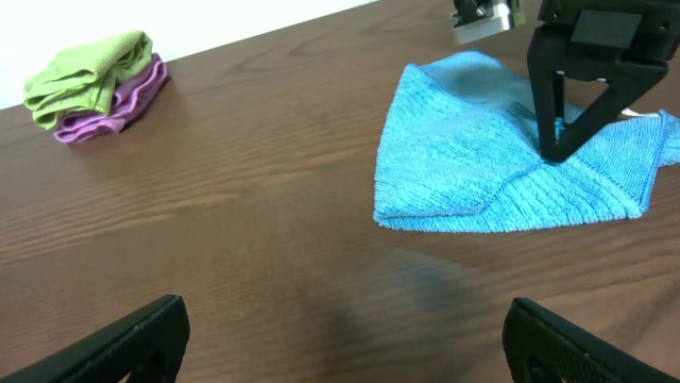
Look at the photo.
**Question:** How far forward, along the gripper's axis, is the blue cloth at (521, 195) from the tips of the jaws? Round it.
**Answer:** 15 cm

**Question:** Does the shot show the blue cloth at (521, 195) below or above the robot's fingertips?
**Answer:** above

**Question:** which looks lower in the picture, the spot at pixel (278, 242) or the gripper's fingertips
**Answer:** the gripper's fingertips

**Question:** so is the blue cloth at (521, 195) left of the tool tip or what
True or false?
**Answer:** false

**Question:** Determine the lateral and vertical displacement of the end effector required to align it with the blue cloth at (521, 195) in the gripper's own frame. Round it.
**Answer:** 13 cm right, 4 cm down

